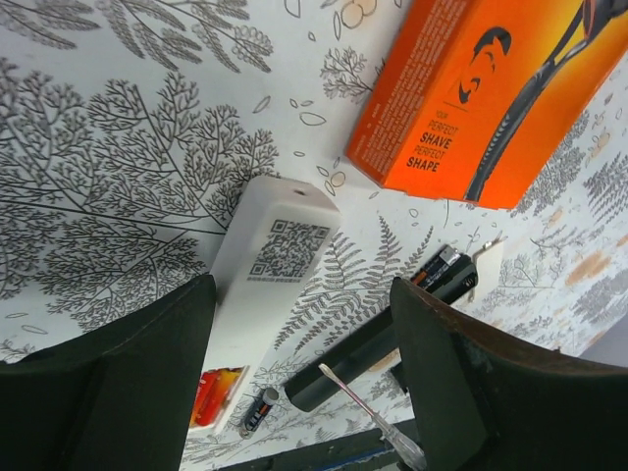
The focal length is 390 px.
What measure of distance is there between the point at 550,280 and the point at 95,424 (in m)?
0.405

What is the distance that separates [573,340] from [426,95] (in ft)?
2.030

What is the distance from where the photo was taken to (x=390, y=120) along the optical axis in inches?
5.39

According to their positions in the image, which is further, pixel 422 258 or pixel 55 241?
pixel 422 258

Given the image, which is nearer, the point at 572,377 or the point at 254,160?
the point at 572,377

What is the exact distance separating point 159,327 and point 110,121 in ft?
0.201

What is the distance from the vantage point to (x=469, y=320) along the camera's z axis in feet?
0.319

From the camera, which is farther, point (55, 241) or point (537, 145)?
point (537, 145)

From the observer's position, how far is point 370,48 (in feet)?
0.438

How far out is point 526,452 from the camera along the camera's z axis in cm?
6.3

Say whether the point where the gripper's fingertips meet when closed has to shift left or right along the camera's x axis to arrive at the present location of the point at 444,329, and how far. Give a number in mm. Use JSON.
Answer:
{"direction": "right", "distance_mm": 35}

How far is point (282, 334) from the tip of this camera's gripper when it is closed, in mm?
76

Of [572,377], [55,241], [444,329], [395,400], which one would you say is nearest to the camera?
[572,377]

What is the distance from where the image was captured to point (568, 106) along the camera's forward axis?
168 millimetres

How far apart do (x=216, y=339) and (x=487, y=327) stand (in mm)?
107

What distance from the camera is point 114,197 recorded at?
0.408ft

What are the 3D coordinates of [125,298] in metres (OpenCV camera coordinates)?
(-0.072, 0.024, 0.151)

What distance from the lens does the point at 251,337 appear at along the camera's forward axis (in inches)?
6.63

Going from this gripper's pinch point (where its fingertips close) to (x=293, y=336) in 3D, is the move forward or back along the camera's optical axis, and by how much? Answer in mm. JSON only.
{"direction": "forward", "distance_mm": 73}

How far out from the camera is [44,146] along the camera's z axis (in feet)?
0.349

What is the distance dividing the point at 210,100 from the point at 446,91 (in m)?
0.078

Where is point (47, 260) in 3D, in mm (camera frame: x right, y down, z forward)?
(-86, 7, 127)

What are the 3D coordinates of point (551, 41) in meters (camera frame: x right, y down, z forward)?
(0.090, -0.072, 0.139)

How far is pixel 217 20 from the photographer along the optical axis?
107 mm

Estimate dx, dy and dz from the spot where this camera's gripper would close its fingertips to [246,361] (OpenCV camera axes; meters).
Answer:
(-0.026, 0.039, 0.030)

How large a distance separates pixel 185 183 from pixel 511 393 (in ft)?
0.369

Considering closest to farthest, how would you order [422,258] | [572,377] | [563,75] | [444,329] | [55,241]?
1. [572,377]
2. [444,329]
3. [55,241]
4. [563,75]
5. [422,258]
